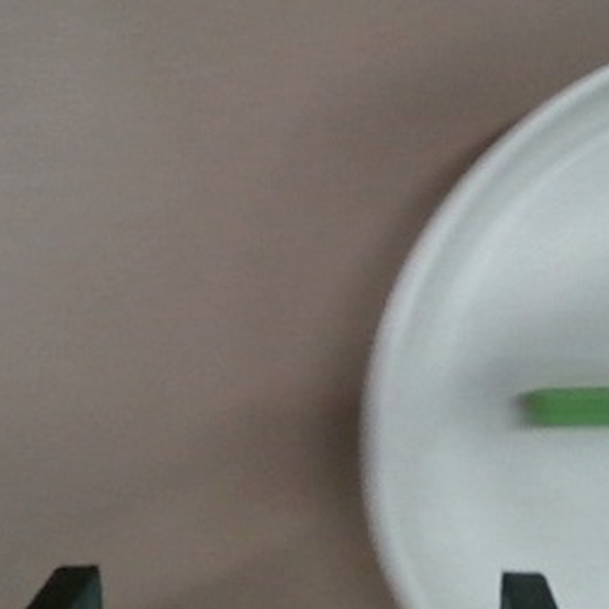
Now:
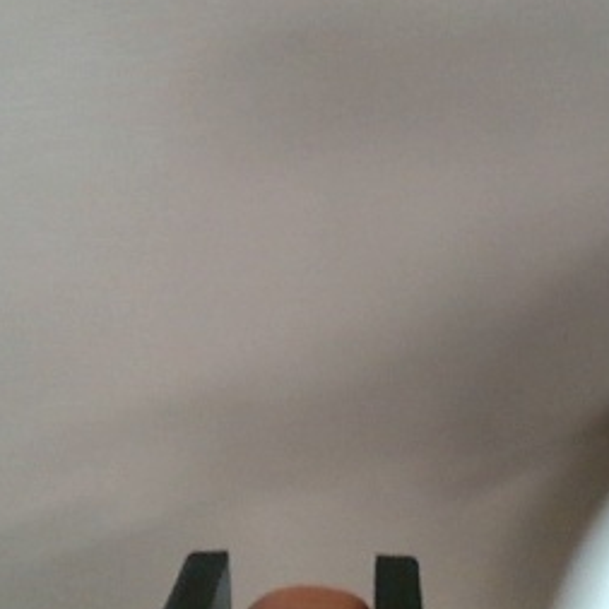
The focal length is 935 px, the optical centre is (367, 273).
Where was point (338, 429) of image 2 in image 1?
[123, 229]
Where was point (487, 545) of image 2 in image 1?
[289, 345]
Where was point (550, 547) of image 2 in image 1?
[354, 346]
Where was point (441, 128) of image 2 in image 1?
out of view
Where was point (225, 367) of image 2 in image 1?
[5, 170]
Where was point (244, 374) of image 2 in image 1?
[25, 177]
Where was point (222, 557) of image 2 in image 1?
on the gripper
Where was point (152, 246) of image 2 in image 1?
out of view
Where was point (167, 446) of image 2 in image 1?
out of view
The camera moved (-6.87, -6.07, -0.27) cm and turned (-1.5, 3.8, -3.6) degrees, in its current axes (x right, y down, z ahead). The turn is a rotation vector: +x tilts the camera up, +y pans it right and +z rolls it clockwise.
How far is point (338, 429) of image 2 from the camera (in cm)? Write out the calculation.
In image 1: (123, 229)
Lens distortion: small
Corrected for the turn = (123, 229) rotated by (1.5, -3.8, 3.6) degrees = (59, 186)
Shift in x = 59 - 338 = -279 px
Pixels from centre = 59 - 367 = -308 px
Depth = (focal length · move right - pixels from centre · move ahead) / shift = (935 · (-6.87) - (-308) · (-0.27)) / (-279) = (-6423.45 - 83.16) / (-279) = -6506.61 / (-279) = 23.3 cm
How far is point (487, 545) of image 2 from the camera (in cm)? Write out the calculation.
In image 1: (289, 345)
Lens distortion: small
Corrected for the turn = (289, 345) rotated by (1.5, -3.8, 3.6) degrees = (223, 314)
Shift in x = 223 - 487 = -264 px
Pixels from centre = 223 - 367 = -144 px
Depth = (focal length · move right - pixels from centre · move ahead) / shift = (935 · (-6.87) - (-144) · (-0.27)) / (-264) = (-6423.45 - 38.88) / (-264) = -6462.33 / (-264) = 24.5 cm
